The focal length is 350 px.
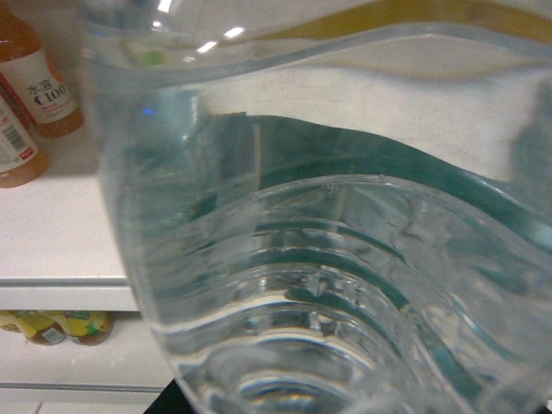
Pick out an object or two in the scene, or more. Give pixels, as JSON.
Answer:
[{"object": "clear ribbed water bottle", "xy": [328, 285]}]

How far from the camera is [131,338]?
572mm

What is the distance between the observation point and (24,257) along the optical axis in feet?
1.072

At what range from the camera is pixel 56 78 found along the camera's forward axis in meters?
0.437

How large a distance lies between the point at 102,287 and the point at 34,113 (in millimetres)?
292

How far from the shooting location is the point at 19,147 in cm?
38.3

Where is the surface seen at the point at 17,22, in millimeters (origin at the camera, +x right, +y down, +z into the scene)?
(-300, -223, 390)

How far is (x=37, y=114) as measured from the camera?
0.440m

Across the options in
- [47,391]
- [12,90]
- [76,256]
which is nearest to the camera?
[76,256]

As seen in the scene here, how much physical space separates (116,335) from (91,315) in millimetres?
67

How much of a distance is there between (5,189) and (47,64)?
16.1 centimetres

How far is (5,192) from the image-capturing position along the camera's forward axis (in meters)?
0.397

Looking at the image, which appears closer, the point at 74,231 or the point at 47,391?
the point at 74,231

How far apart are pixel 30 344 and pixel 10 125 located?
395 mm

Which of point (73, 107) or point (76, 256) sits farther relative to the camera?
point (73, 107)

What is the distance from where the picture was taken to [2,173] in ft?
1.260

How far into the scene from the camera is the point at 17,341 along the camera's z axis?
57.9cm

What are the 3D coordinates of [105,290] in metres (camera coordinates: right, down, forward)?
(-0.153, 0.063, 0.298)
